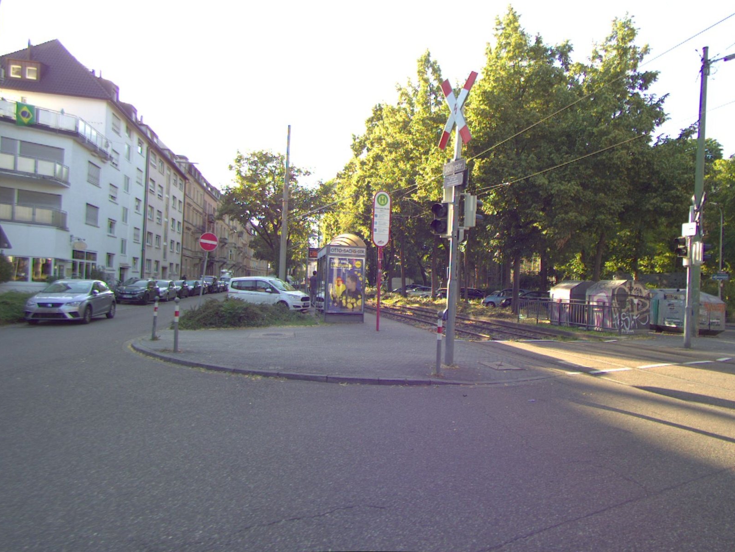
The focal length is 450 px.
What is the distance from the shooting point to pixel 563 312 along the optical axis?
17.2 metres

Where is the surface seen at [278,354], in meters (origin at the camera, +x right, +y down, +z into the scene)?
(-1.61, 1.38, 8.21)

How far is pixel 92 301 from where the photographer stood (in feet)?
51.6

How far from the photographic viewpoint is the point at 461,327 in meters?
15.5

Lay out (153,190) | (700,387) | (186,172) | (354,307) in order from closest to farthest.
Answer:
1. (700,387)
2. (354,307)
3. (153,190)
4. (186,172)

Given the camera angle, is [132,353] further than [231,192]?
No

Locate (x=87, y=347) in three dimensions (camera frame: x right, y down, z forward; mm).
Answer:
(-5378, 1325, 8704)

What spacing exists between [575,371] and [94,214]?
122 ft

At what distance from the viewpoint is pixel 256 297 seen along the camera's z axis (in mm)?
20997

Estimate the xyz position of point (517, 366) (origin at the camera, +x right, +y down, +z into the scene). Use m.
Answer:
(2.67, 1.55, 8.07)

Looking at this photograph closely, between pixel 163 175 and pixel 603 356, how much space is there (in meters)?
54.4

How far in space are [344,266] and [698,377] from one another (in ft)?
33.9

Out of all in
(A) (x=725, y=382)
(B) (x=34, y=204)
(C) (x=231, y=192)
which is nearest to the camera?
(A) (x=725, y=382)

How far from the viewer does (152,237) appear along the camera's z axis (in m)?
50.1

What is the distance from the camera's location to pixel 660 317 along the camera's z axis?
17.3 m

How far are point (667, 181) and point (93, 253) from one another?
124 ft

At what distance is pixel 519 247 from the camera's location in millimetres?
23002

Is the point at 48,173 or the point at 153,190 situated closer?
the point at 48,173

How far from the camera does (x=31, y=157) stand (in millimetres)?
27823

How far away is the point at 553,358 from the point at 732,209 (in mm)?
39479

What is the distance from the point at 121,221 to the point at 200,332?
3504cm

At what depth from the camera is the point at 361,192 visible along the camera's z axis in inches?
1614

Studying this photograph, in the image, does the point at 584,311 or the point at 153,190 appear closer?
the point at 584,311
